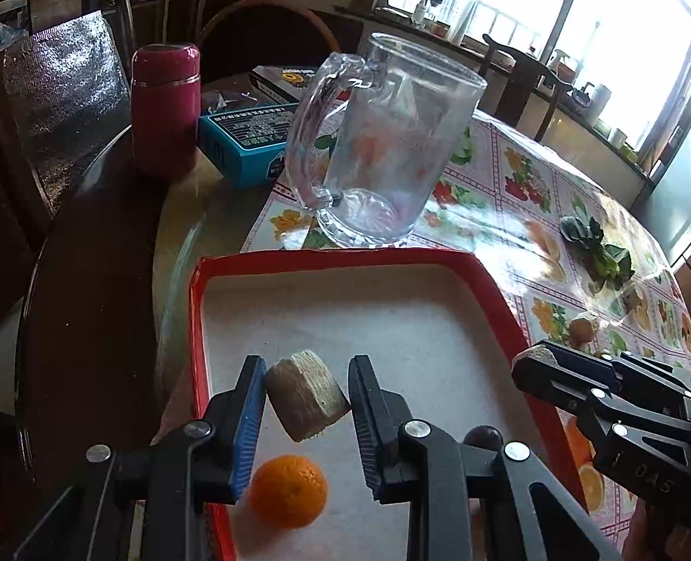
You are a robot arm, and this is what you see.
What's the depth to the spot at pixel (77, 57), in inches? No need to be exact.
11

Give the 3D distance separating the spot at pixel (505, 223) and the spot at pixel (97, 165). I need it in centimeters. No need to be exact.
46

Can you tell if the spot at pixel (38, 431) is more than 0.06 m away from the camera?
yes

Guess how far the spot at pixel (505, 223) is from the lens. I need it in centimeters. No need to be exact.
35

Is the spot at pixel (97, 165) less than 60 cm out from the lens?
yes

